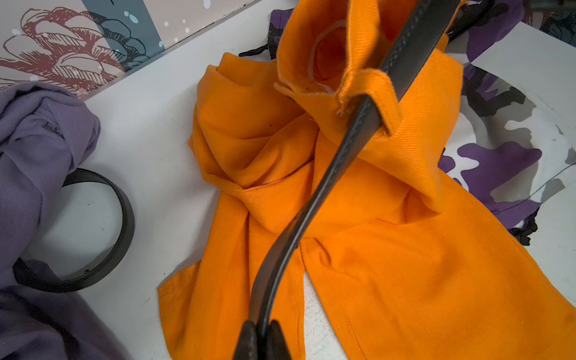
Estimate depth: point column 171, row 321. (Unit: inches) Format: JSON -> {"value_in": 10.0}
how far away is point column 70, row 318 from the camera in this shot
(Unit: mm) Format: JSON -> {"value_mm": 238}
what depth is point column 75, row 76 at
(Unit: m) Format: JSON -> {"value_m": 0.401}
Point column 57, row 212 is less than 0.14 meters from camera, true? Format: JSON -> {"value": false}
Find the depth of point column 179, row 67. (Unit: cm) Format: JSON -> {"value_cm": 43.5}
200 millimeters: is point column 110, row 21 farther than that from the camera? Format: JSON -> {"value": true}
